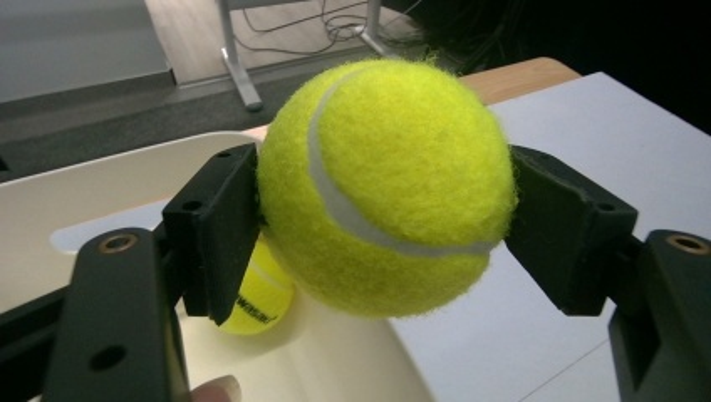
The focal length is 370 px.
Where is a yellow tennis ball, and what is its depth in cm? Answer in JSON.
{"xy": [386, 183], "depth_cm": 8.3}
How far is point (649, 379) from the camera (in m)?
0.062
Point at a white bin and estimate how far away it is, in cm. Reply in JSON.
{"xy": [76, 201], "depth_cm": 19.9}
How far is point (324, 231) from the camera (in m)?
0.088
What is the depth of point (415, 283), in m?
0.089
